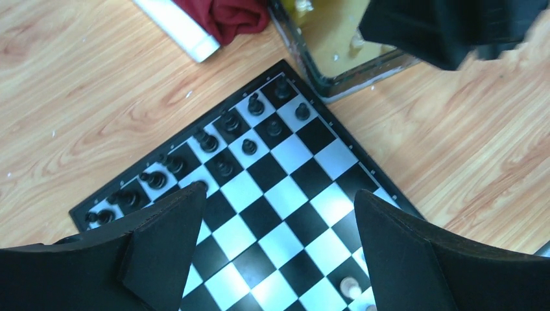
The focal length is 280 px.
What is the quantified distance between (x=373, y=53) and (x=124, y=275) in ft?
1.08

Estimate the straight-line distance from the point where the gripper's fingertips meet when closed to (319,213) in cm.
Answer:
13.2

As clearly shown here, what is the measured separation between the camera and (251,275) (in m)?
0.26

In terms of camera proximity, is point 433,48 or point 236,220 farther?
point 236,220

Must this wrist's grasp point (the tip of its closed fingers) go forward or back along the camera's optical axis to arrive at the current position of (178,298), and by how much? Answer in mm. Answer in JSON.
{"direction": "back", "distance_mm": 35}

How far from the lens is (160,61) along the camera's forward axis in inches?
13.33

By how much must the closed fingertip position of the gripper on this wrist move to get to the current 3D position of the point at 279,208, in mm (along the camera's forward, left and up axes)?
(124, -1, -31)

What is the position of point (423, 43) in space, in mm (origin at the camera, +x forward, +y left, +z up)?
(159, -82, 66)

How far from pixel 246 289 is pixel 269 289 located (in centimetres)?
2.2

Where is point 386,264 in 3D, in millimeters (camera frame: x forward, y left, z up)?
(104, -40, -40)

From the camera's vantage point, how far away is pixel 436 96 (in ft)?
1.02

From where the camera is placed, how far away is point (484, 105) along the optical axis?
30.4cm

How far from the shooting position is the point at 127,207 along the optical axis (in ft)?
0.92

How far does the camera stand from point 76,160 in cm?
31.4

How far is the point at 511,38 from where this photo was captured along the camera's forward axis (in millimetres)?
114

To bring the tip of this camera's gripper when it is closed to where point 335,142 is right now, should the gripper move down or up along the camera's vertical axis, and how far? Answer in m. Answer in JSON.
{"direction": "up", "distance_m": 0.034}

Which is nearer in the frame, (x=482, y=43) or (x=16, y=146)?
(x=482, y=43)

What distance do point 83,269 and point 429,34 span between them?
18.2 cm

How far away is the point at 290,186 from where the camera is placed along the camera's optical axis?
10.95 inches

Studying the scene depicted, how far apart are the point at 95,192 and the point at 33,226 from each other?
0.09m

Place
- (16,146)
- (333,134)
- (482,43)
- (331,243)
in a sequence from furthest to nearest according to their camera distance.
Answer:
(16,146) → (333,134) → (331,243) → (482,43)

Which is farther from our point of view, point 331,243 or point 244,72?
point 244,72

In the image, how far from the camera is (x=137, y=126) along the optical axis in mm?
320

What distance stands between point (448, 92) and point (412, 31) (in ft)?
0.61

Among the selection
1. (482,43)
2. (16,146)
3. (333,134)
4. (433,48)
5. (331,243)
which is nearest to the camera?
(482,43)

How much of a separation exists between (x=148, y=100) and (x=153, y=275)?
0.28 m

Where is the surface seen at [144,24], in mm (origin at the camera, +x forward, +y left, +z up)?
(353, 172, 170)
